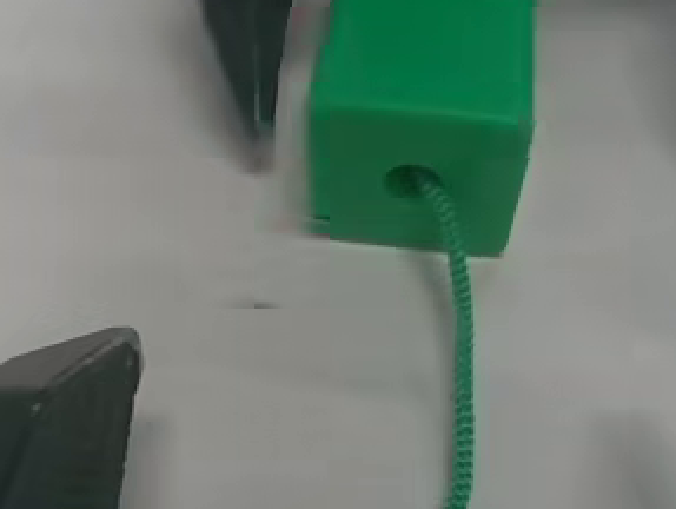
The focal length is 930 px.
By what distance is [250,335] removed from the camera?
12.5 centimetres

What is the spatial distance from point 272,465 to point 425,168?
4.2 cm

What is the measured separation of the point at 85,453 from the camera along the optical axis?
8.2cm

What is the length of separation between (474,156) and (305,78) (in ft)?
0.15

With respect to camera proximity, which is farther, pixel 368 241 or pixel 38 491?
pixel 368 241

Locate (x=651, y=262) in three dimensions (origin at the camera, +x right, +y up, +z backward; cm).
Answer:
(4.4, -0.1, -13.2)

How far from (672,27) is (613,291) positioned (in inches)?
2.24

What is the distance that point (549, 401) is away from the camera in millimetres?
119

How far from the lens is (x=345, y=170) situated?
12.2cm

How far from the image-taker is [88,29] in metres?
0.16

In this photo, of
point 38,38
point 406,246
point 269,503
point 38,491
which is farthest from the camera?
point 38,38

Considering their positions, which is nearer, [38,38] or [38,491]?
[38,491]

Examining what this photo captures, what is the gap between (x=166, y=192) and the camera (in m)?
0.14

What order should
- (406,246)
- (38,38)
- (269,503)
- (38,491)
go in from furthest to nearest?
1. (38,38)
2. (406,246)
3. (269,503)
4. (38,491)

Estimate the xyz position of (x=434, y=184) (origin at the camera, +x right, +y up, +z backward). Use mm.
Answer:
(12, 9, -121)

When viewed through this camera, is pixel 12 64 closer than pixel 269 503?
No

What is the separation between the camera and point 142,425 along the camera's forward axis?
117 millimetres

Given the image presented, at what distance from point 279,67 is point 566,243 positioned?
0.05 m

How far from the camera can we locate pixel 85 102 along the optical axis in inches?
5.92

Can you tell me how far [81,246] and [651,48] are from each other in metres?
0.10

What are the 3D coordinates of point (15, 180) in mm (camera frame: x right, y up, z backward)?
(-49, 11, -141)

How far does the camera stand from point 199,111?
0.488 ft

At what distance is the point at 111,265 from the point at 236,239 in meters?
0.02
